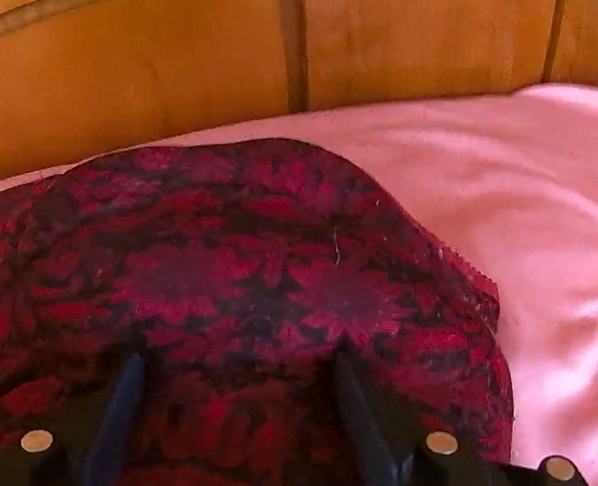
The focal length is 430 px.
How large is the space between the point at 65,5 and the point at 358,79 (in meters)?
0.333

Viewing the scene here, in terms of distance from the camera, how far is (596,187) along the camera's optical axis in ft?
1.039

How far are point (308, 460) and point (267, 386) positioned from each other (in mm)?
24

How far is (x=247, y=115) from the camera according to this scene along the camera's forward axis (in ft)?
1.584

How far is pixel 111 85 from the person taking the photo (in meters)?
0.404

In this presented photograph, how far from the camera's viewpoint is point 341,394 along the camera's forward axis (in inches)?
4.15

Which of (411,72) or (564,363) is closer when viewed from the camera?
(564,363)

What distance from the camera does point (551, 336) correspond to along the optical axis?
0.216 m

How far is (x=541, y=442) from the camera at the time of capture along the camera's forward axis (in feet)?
0.570

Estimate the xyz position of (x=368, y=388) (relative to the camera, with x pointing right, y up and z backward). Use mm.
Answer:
(17, -34, -97)

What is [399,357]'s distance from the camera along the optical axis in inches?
4.80

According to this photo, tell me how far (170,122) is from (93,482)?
1.490 ft

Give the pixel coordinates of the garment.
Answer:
[205, 278]

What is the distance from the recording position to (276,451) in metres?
0.097

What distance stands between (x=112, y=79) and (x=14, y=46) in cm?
11.6

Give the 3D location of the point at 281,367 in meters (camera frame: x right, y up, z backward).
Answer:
(-0.004, -0.035, -0.117)

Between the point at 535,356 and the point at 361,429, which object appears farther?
the point at 535,356
